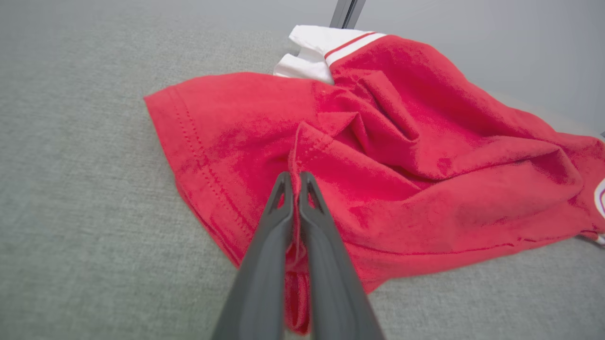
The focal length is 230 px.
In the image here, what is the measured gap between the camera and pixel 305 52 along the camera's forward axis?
0.231 meters

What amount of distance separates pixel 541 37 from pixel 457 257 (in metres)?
0.804

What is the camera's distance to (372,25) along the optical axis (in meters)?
0.580

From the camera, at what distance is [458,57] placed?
63.6cm

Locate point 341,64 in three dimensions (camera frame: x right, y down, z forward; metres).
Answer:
(0.036, -0.089, 0.208)

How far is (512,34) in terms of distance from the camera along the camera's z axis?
0.576 m

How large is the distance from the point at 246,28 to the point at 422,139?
243 mm

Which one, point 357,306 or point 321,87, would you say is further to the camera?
point 321,87

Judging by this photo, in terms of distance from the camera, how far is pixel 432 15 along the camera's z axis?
0.560 m

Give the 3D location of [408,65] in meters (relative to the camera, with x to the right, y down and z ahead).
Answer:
(0.097, -0.089, 0.208)

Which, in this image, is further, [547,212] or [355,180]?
[547,212]

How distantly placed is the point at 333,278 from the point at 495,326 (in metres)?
0.129

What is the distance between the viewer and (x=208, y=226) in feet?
0.374

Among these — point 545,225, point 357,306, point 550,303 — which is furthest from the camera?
point 545,225

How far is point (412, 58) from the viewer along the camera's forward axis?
0.673 ft

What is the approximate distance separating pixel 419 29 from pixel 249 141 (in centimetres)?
65.6

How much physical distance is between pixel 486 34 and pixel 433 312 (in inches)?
29.62

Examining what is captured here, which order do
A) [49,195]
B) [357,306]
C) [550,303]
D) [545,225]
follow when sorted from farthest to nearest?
[545,225]
[550,303]
[49,195]
[357,306]

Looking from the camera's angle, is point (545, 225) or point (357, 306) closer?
point (357, 306)

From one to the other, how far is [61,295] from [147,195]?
5.1 cm

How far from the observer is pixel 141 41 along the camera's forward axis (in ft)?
0.680

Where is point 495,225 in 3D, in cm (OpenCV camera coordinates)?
(13.4, 4.3, 15.5)

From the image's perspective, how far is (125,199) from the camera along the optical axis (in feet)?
0.375
